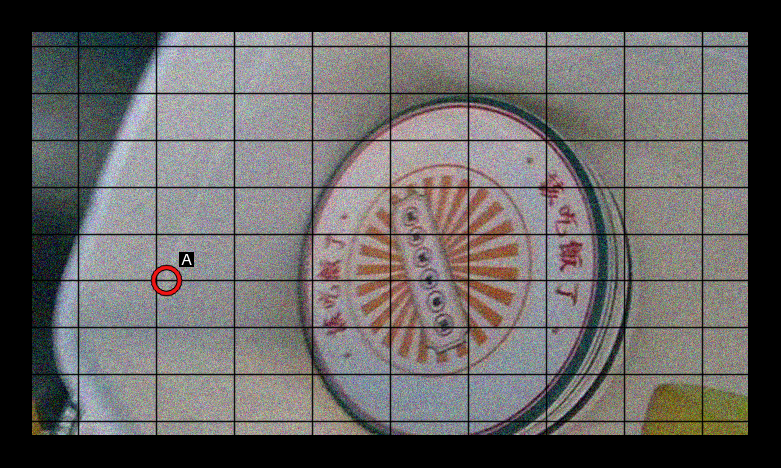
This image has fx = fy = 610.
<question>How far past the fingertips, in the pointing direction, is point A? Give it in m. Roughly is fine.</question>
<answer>0.20</answer>
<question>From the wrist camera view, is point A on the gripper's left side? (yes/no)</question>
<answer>Yes.</answer>
